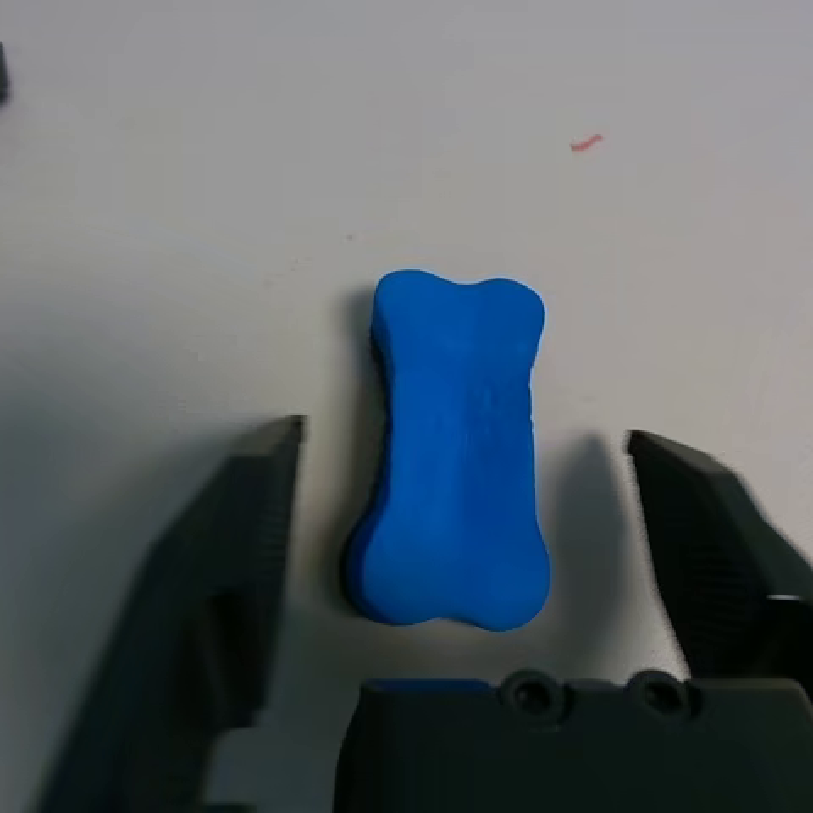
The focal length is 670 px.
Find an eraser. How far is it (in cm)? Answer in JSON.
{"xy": [451, 451], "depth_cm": 12.9}
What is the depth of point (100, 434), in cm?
13.1
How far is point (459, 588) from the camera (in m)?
0.123
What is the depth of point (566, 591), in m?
0.144
